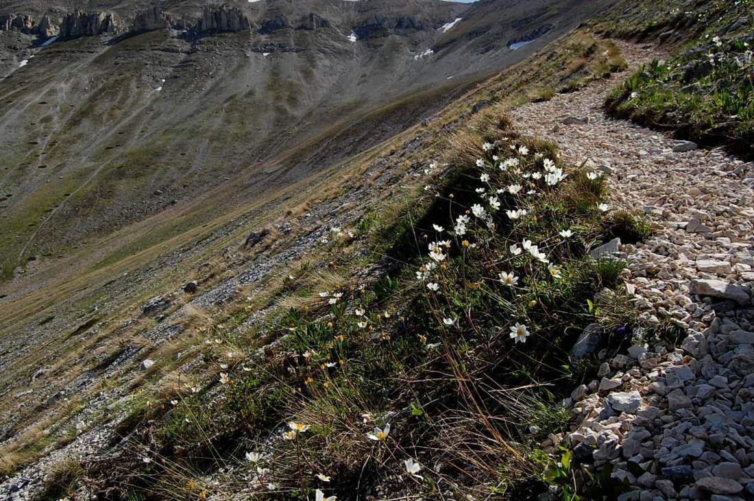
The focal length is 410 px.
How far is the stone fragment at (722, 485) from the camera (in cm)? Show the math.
Edges: (695, 483), (743, 487)
Physical size ≈ 23.5 cm
Size in pixels = √((743 - 695)² + (487 - 483)²) = 48 px
Distance = focal length × physical size / size in pixels = 410 × 23.5 / 48 = 200.7 cm
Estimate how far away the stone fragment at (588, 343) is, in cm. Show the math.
Edges: (598, 323), (574, 360)
Physical size ≈ 35.0 cm
Size in pixels = √((598 - 574)² + (360 - 323)²) = 44 px
Distance = focal length × physical size / size in pixels = 410 × 35.0 / 44 = 326.1 cm
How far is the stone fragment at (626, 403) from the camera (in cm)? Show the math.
Edges: (607, 401), (642, 399)
Physical size ≈ 23.0 cm
Size in pixels = √((642 - 607)² + (401 - 399)²) = 35 px
Distance = focal length × physical size / size in pixels = 410 × 23.0 / 35 = 269.4 cm
